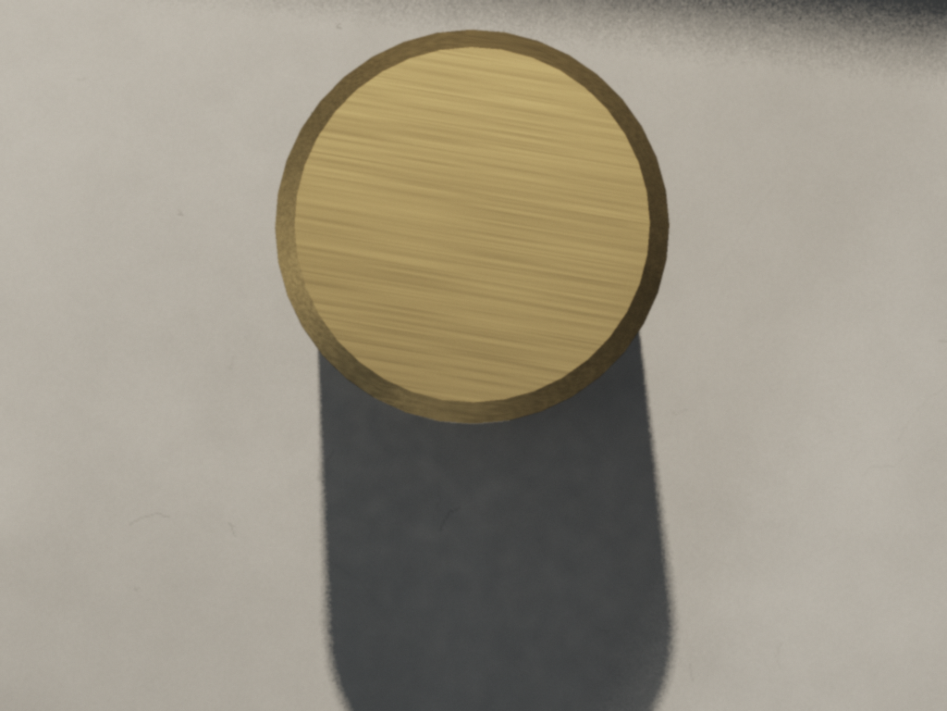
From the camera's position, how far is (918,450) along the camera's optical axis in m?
0.522

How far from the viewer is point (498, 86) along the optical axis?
414 millimetres

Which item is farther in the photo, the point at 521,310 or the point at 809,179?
the point at 809,179

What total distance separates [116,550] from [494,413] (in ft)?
0.468

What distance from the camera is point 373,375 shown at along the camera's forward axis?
414 millimetres

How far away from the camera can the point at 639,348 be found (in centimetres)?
52.3

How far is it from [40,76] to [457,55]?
5.85 inches

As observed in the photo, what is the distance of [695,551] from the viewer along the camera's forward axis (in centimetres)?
52.2

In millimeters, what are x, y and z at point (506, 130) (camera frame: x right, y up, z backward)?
(6, 42, -414)

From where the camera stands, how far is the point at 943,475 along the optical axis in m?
0.522

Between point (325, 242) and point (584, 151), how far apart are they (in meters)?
0.051

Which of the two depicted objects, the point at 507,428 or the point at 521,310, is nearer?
the point at 521,310

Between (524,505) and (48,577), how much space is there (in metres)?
0.113

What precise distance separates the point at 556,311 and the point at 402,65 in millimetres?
54

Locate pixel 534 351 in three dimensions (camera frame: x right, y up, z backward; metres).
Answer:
(0.011, 0.001, -0.413)

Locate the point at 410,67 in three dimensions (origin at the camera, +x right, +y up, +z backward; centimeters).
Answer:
(-1.2, 5.4, -41.4)

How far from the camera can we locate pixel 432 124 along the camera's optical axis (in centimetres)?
41.4

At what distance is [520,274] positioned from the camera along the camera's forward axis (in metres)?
0.413

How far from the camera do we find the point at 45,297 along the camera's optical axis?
1.718ft
